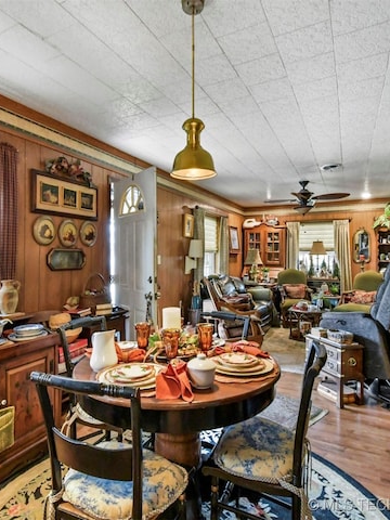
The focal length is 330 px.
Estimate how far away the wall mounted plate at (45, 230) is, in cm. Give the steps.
Opposite edges: (43, 215), (43, 245)
Actual size ≈ 28.0 cm
Size in pixels = 245 − 215 = 30 px
Distance from the camera = focal length × actual size / size in pixels = 330 × 28.0 / 30 = 308.0 cm
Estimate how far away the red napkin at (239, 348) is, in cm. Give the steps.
Opposite edges: (210, 352), (268, 354)
Actual size ≈ 33.5 cm
Size in pixels = √((268 − 210)² + (354 − 352)²) = 58 px
Distance from the camera = focal length × actual size / size in pixels = 330 × 33.5 / 58 = 190.6 cm
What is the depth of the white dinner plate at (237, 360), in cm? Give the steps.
Opposite edges: (215, 359), (258, 359)
Actual size ≈ 22.1 cm
Size in pixels = 258 − 215 = 43 px
Distance from the camera = focal length × actual size / size in pixels = 330 × 22.1 / 43 = 169.6 cm
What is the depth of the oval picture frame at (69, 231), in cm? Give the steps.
Opposite edges: (67, 219), (67, 247)
Actual size ≈ 28.0 cm
Size in pixels = 247 − 219 = 28 px
Distance from the camera = focal length × actual size / size in pixels = 330 × 28.0 / 28 = 330.0 cm
